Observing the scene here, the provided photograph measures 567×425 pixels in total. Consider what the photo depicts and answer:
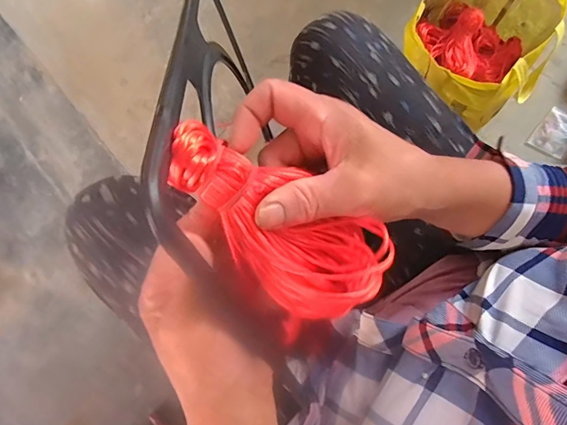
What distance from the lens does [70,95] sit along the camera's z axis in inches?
39.15

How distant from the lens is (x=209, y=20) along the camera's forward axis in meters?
0.933

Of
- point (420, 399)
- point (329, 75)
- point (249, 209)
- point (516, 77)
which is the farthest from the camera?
point (516, 77)

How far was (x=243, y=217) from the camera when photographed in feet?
0.731

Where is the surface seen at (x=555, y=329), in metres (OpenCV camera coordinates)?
(0.175, 0.075, 0.242)

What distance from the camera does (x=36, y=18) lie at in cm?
102.4

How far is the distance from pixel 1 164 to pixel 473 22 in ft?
3.608

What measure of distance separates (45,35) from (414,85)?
952mm

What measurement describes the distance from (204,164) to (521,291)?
0.244 m

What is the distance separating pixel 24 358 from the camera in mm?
930

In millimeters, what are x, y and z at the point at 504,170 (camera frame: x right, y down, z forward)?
(168, -32, 290)

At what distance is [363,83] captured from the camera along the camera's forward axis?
44.9 cm

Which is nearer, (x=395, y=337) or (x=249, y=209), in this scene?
(x=249, y=209)

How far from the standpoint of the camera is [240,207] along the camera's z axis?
223 mm

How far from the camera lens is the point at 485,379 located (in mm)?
249

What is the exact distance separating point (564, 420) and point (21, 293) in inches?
42.03

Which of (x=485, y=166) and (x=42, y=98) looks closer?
(x=485, y=166)

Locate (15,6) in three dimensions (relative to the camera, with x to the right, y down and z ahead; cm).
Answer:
(-66.6, -51.5, 105.6)

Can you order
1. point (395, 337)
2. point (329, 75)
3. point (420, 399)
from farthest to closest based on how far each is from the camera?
1. point (329, 75)
2. point (395, 337)
3. point (420, 399)

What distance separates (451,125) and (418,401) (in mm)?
297

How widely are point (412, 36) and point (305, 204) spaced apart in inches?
23.20

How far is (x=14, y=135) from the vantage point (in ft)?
3.388

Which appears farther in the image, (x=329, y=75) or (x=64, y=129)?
(x=64, y=129)
